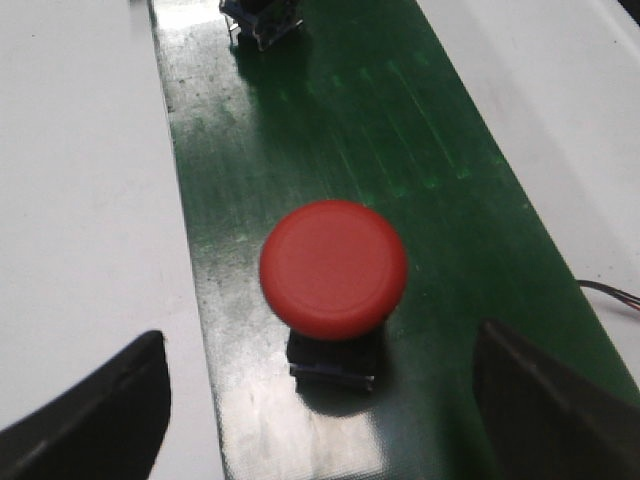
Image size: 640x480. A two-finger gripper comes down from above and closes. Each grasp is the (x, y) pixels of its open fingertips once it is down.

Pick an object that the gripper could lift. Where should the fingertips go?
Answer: [[238, 308], [434, 293]]

